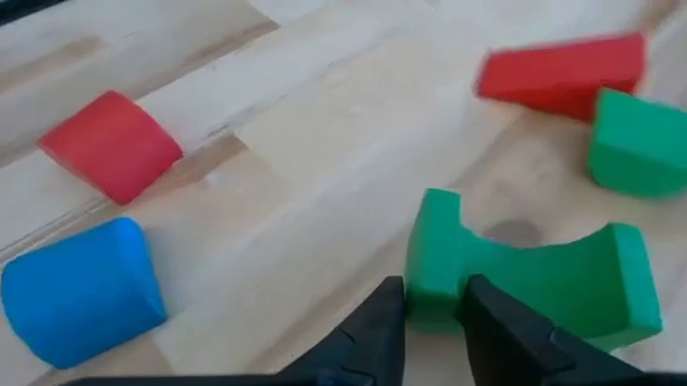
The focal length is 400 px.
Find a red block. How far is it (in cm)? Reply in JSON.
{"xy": [110, 144], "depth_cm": 14.1}
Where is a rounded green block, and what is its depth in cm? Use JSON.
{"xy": [649, 158], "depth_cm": 13.7}
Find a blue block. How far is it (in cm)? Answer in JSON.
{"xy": [83, 303], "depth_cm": 11.3}
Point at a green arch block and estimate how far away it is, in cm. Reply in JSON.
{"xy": [583, 280], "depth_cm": 10.9}
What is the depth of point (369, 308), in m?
0.09
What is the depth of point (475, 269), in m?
0.12
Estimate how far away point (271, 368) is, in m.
0.12
